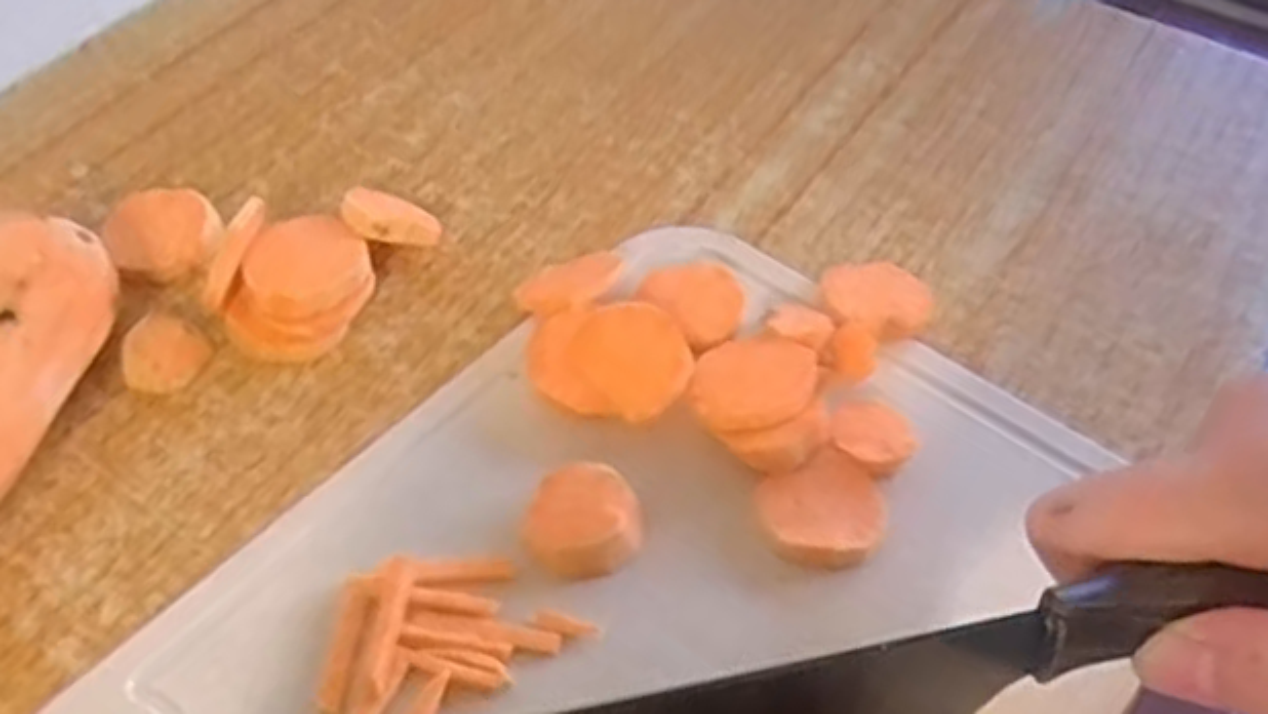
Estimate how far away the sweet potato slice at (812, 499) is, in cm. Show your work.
Edge pixels: (768, 542), (876, 483)
Actual size ≈ 3.0 cm
Size in pixels = √((876 - 768)² + (542 - 483)²) = 123 px
Focal length ≈ 1160 px
Depth = focal length × actual size / size in pixels = 1160 × 3.0 / 123 = 28.3 cm
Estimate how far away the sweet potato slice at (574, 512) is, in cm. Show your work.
Edge pixels: (521, 520), (642, 520)
Actual size ≈ 2.9 cm
Size in pixels = 642 - 521 = 121 px
Depth = focal length × actual size / size in pixels = 1160 × 2.9 / 121 = 27.8 cm
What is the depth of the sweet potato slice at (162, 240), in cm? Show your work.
Edge pixels: (101, 229), (222, 229)
Actual size ≈ 3.5 cm
Size in pixels = 222 - 101 = 121 px
Depth = focal length × actual size / size in pixels = 1160 × 3.5 / 121 = 33.6 cm
